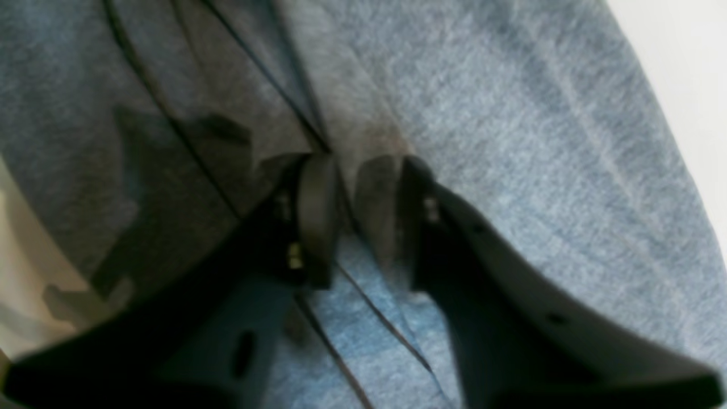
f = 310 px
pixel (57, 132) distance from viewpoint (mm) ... 105
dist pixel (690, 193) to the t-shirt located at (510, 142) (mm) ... 96
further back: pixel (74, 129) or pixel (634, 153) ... pixel (634, 153)
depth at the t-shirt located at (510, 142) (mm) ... 131
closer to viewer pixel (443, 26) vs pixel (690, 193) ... pixel (443, 26)
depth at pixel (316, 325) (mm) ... 121
